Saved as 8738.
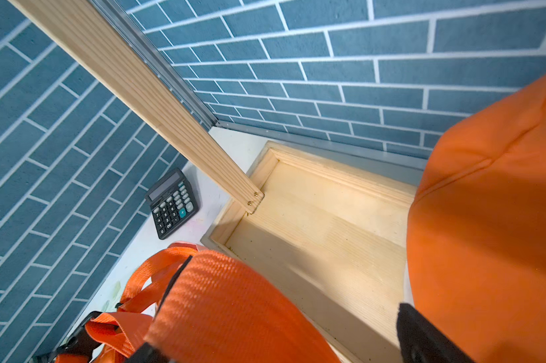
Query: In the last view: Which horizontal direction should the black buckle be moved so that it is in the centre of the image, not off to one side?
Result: right
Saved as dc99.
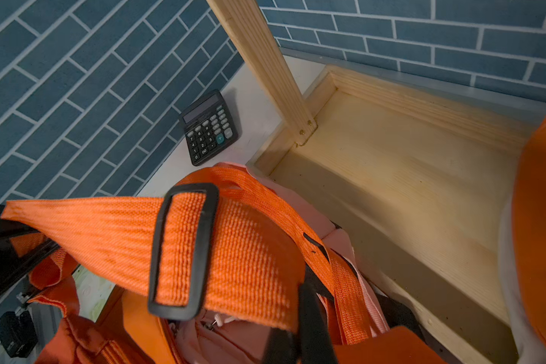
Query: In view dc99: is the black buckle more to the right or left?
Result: left
